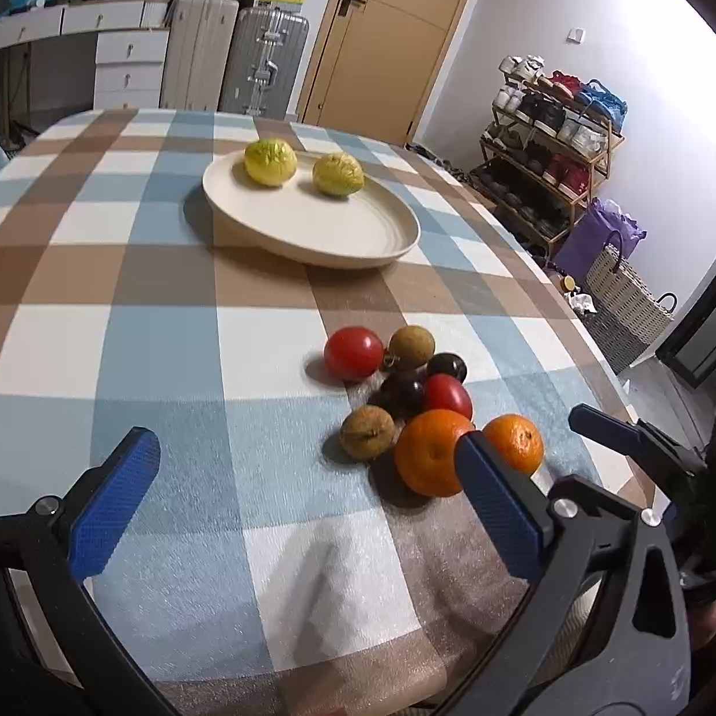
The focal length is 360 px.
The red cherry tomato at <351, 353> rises 2.8 cm from the table.
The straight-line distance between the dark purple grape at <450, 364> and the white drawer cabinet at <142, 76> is 181.6 cm.
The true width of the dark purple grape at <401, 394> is 2.4 cm.
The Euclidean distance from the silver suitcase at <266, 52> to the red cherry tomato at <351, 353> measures 176.4 cm.
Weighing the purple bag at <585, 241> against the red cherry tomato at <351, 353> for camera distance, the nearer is the red cherry tomato.
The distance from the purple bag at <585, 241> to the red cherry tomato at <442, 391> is 145.7 cm.
